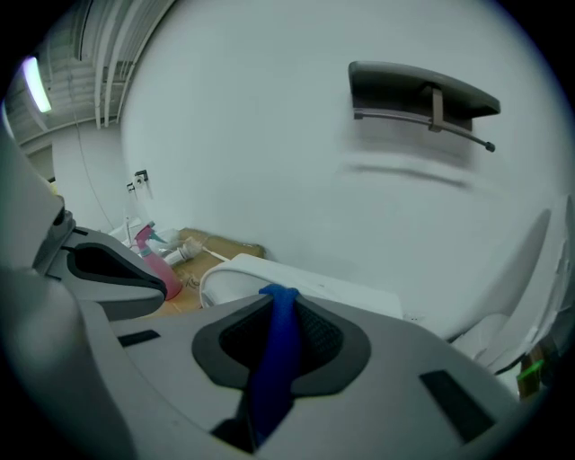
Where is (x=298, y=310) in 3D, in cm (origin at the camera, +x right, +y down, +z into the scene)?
(0.8, 6.1, 9.2)

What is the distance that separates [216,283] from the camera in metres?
0.184

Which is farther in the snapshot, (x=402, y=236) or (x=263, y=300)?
(x=402, y=236)

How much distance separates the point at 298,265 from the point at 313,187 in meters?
0.261

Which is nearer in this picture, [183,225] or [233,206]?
[233,206]

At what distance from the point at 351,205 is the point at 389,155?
0.138m

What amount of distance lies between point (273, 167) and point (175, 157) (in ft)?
1.982

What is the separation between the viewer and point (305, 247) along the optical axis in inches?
16.05

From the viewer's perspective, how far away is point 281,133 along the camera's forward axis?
0.976 feet

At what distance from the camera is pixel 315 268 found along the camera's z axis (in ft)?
1.392

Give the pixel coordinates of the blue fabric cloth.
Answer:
(272,367)

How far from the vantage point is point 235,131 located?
0.342 m

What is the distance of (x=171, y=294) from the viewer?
0.938ft

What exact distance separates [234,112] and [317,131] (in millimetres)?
265

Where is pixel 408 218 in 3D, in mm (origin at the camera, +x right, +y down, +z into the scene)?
(276, -24, 252)

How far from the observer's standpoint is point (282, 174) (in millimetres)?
344

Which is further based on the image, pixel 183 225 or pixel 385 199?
pixel 183 225

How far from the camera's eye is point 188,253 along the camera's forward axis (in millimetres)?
441
